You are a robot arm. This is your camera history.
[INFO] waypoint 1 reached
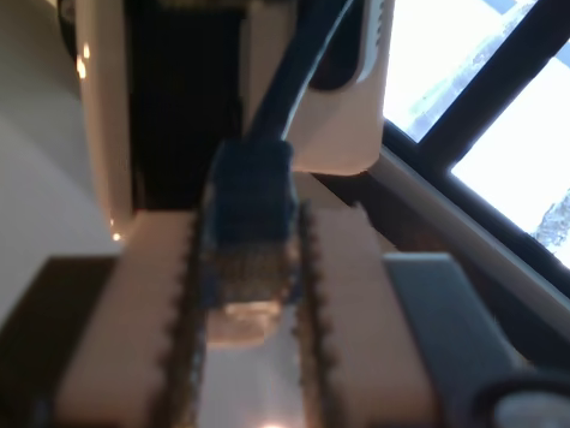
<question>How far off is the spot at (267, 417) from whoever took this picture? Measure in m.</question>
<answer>1.73</answer>
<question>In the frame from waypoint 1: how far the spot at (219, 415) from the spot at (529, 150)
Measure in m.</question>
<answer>1.25</answer>
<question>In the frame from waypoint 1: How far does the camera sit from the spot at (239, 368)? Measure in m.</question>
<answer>1.71</answer>
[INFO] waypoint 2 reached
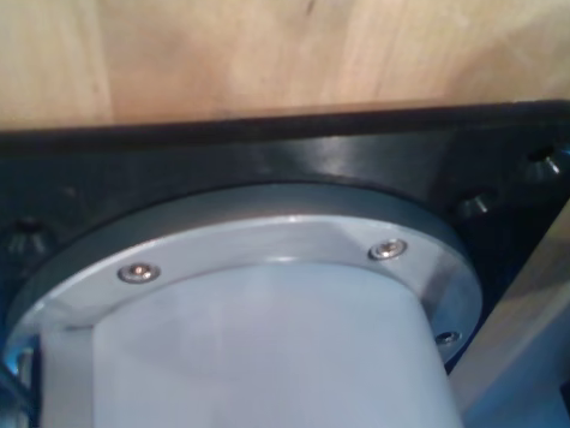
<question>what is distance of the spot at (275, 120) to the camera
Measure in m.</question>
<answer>0.13</answer>
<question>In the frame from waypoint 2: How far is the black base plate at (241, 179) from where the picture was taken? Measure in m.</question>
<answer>0.14</answer>
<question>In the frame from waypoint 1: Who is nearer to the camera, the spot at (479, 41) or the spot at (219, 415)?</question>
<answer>spot at (219, 415)</answer>
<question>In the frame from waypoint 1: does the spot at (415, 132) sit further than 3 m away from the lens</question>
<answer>no</answer>
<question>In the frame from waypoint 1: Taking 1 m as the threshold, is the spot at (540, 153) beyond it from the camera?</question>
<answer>yes</answer>
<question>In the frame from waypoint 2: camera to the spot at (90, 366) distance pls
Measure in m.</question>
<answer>0.15</answer>
